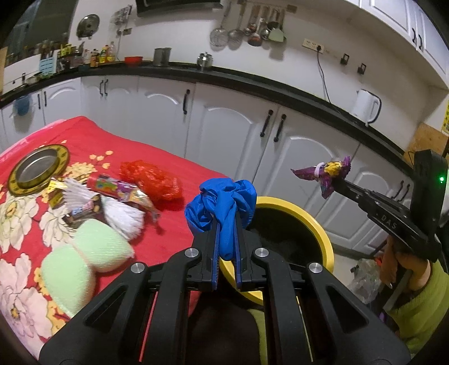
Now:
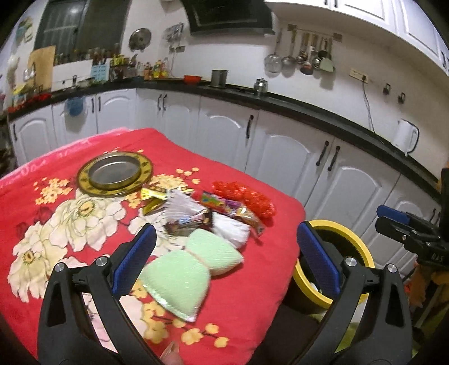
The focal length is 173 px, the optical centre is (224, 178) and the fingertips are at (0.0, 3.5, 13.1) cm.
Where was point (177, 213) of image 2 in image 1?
[74, 203]
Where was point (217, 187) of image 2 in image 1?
[122, 170]
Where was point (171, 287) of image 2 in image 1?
[58, 285]
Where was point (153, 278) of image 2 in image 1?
[46, 275]
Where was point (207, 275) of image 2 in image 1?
[88, 272]
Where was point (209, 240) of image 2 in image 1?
[95, 232]
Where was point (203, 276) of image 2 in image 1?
[83, 273]
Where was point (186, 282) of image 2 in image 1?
[69, 280]
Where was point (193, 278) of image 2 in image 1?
[75, 276]
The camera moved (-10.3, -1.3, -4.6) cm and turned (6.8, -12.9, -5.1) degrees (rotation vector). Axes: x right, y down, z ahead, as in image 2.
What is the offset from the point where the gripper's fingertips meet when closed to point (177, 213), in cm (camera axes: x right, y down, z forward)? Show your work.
In image 1: (74, 203)
Lens distortion: too large to triangulate
Depth by eye ≈ 26.7 cm
Right of the camera ≈ -7.6 cm
Down from the camera ≈ 5.5 cm
Offset = (right, down, depth) - fingertips = (-7.6, 5.5, 26.7) - (0.0, 3.5, 13.1) = (-7.6, 2.0, 13.6) cm
Between the fingers? no
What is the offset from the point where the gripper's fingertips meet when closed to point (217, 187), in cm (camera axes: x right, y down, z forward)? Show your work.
In image 1: (122, 170)
Lens distortion: too large to triangulate
Depth by eye ≈ 34.7 cm
Right of the camera = (x - centre x) × depth / focal length = (217 - 224) × 34.7 / 173 = -1.4 cm
Down from the camera = (y - centre y) × depth / focal length = (187 - 178) × 34.7 / 173 = 1.8 cm
Offset = (right, down, depth) - fingertips = (-1.4, 1.8, 34.7) - (0.0, 3.5, 13.1) = (-1.4, -1.7, 21.6) cm
Between the fingers? no
